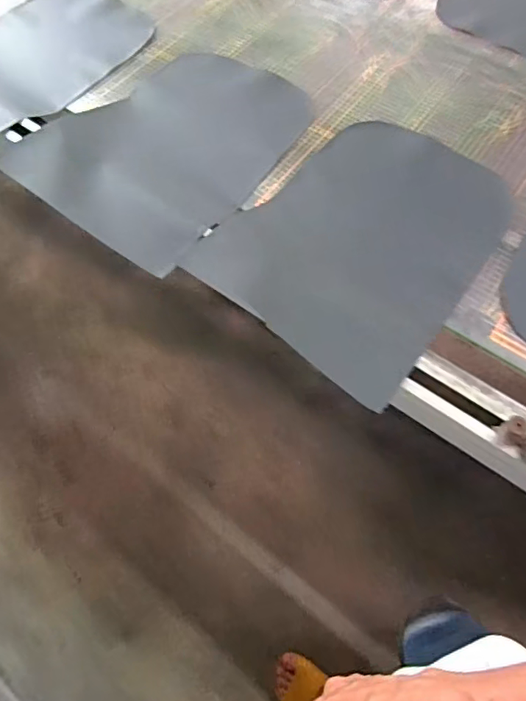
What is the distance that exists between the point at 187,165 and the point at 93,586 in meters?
0.996

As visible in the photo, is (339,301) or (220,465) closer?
(339,301)

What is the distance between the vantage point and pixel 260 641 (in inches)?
45.01

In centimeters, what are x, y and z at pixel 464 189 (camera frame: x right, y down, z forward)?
(31.0, -24.8, 72.2)

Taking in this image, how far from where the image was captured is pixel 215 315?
1394mm

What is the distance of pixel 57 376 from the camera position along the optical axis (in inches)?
55.18

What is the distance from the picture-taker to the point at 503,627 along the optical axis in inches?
45.77

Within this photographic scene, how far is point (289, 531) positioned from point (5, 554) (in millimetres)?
674

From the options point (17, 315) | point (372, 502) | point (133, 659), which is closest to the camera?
point (133, 659)

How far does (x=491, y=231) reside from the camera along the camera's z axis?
696 millimetres

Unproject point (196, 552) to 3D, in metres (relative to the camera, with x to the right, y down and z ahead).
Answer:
(-0.150, 0.466, 1.235)

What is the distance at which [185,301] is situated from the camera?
1.404 metres

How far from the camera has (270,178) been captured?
30.15 inches

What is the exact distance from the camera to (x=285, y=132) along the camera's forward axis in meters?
0.800

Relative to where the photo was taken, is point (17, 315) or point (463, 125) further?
point (17, 315)

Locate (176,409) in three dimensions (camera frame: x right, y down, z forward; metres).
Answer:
(-0.227, 0.153, 1.381)

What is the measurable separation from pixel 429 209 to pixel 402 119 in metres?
0.202

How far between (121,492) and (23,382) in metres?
0.404

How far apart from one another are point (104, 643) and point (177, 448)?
0.433 metres

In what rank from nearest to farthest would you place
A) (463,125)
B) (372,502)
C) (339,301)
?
1. (339,301)
2. (463,125)
3. (372,502)

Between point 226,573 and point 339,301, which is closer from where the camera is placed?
point 339,301

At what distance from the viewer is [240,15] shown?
3.070 ft

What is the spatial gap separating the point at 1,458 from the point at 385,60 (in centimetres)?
129.6
